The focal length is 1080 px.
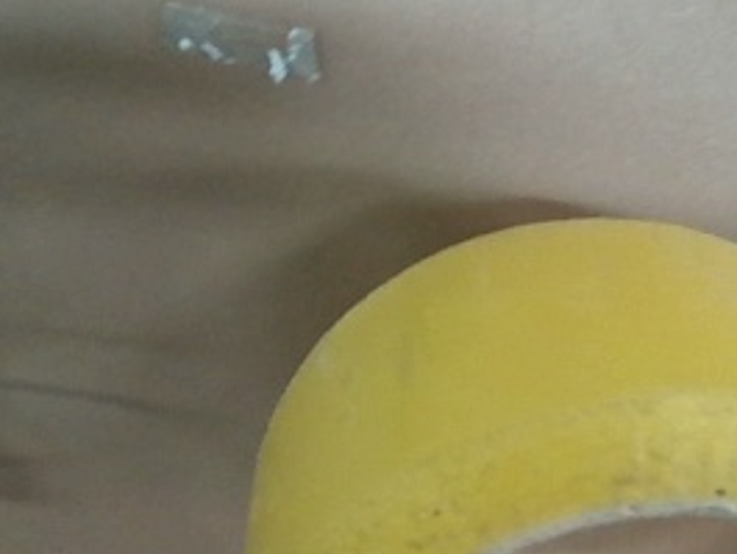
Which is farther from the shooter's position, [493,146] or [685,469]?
[493,146]

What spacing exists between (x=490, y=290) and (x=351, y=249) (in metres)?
0.06

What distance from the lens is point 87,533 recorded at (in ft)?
0.72

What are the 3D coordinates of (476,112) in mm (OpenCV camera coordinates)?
(19, -29, 192)

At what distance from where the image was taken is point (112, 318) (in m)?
0.20

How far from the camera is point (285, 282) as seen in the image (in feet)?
0.66

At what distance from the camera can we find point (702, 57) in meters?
0.19

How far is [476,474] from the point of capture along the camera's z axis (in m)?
0.12

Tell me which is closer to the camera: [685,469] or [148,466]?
[685,469]

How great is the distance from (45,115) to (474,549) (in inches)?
4.61

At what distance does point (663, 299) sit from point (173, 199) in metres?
0.10

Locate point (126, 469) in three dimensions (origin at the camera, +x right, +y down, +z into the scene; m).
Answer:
(-0.048, 0.038, 0.214)

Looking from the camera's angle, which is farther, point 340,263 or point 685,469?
point 340,263

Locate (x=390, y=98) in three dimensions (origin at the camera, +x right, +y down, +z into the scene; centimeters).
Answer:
(0.4, -3.2, 19.1)

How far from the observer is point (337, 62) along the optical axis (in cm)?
18.9

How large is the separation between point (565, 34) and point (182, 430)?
0.341ft

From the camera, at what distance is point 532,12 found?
7.35 inches

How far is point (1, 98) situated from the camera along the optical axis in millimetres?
191

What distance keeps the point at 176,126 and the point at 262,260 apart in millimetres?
29

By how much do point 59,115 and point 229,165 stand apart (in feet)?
0.10

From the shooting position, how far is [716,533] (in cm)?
21.8
